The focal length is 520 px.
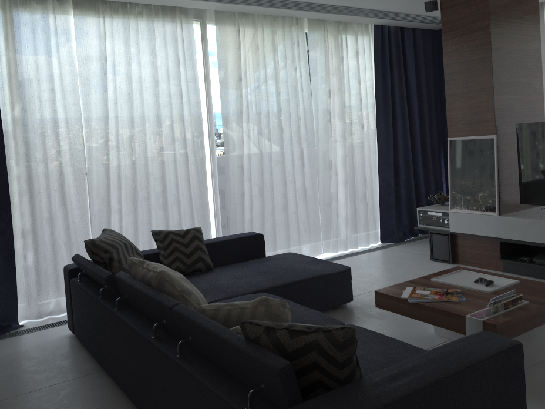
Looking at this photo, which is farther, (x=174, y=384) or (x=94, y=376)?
(x=94, y=376)

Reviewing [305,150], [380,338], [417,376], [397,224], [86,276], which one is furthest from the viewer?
[397,224]

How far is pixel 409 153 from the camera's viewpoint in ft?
20.6

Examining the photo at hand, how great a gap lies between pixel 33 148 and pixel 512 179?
161 inches

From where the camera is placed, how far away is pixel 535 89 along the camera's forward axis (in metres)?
4.83

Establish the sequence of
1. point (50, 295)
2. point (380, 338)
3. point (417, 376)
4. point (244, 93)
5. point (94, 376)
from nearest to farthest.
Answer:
1. point (417, 376)
2. point (380, 338)
3. point (94, 376)
4. point (50, 295)
5. point (244, 93)

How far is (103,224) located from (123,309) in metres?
1.75

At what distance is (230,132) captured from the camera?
5.00 meters

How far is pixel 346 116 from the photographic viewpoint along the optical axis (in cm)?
580

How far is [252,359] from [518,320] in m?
1.58

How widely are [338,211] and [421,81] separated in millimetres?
2048

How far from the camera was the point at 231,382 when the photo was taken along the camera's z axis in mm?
1892

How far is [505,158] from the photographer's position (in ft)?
15.1

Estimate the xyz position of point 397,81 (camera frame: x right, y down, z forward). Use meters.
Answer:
(1.50, -1.48, 6.17)

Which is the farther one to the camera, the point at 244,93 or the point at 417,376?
the point at 244,93

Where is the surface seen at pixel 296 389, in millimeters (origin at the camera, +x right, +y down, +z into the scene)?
(74, 562, 1638)

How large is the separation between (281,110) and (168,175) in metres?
1.34

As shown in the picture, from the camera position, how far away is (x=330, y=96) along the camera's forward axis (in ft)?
18.2

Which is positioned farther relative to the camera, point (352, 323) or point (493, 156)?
point (493, 156)

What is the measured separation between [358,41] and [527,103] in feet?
6.50

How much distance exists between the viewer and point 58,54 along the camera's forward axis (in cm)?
405

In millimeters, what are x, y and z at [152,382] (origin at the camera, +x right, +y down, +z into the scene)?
(-534, 785, 2370)

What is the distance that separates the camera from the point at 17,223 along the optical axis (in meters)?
4.04
